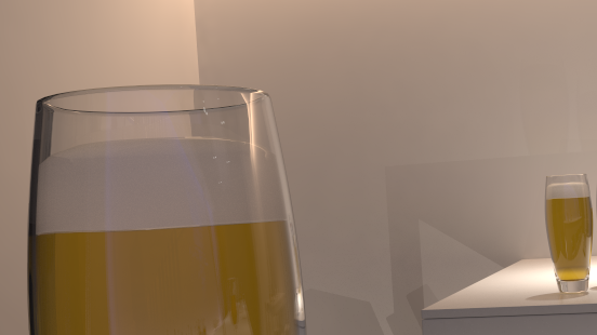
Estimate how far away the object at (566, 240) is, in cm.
213.1
